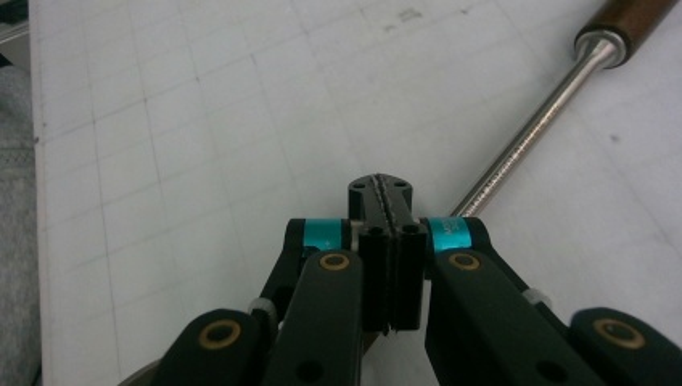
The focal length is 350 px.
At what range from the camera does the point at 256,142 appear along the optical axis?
0.421 ft

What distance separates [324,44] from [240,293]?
98mm

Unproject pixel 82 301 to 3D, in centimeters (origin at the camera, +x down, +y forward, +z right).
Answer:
(3.8, 12.0, -8.9)

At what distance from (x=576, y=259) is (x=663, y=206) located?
0.098 feet

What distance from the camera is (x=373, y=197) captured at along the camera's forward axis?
8.9 cm

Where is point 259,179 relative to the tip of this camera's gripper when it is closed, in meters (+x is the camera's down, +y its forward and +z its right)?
(-0.011, 0.011, -0.037)

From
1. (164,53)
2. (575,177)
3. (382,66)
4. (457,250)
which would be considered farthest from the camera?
(164,53)

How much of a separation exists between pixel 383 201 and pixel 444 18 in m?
0.087

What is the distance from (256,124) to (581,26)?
121 mm

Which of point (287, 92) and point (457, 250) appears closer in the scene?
point (457, 250)

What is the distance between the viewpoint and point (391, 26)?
0.135 meters

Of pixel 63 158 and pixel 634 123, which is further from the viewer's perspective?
pixel 63 158

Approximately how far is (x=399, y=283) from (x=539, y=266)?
1.97 inches

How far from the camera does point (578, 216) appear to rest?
0.336ft

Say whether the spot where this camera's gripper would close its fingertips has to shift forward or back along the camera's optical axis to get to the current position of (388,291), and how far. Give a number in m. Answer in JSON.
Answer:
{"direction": "back", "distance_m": 0.035}

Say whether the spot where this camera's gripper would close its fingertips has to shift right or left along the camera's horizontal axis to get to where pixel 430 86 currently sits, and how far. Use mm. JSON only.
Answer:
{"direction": "right", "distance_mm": 23}

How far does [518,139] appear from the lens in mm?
110

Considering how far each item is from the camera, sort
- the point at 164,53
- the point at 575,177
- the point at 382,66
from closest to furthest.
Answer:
the point at 575,177 < the point at 382,66 < the point at 164,53

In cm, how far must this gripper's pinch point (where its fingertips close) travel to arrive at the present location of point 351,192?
2.1

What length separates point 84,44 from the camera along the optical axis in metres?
0.161

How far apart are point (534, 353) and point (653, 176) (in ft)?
0.298

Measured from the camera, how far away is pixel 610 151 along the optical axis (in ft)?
0.351

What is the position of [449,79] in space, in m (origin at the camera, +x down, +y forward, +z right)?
(-0.040, 0.124, 0.039)

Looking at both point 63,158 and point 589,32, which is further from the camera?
point 63,158

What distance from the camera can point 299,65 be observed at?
13.7 cm

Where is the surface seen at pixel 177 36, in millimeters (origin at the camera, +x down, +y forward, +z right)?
(-69, 153, -72)

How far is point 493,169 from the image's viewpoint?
0.109 m
